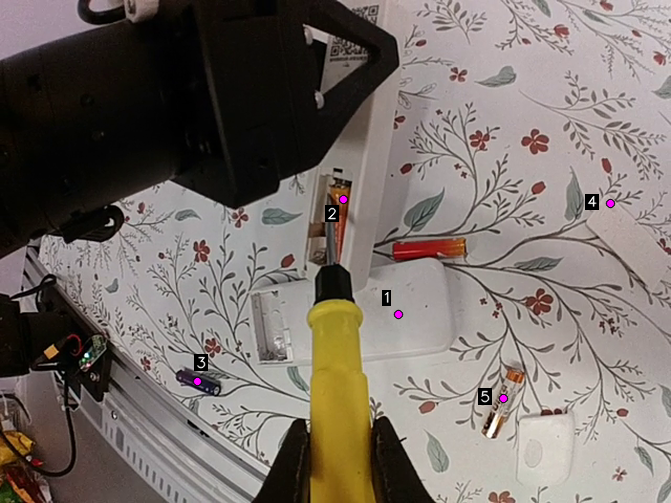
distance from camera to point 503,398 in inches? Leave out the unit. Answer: 6.9
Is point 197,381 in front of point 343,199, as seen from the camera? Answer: no
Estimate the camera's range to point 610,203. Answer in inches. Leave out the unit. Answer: 6.5
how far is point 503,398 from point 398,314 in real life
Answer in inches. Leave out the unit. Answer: 3.1
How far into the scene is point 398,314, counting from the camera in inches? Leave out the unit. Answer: 7.6
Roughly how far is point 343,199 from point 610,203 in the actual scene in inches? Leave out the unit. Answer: 6.2
